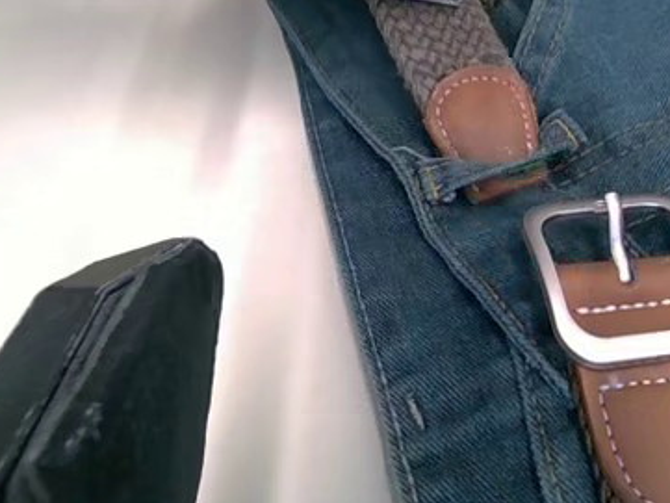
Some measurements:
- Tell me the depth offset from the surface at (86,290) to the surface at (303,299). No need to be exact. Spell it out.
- Twelve centimetres.
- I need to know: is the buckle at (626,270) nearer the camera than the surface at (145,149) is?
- Yes.
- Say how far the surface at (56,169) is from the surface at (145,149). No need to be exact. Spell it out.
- Three centimetres.
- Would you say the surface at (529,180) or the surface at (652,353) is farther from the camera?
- The surface at (529,180).
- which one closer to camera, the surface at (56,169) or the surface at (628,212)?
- The surface at (628,212).
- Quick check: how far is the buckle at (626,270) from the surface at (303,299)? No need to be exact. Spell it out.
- Eight centimetres.
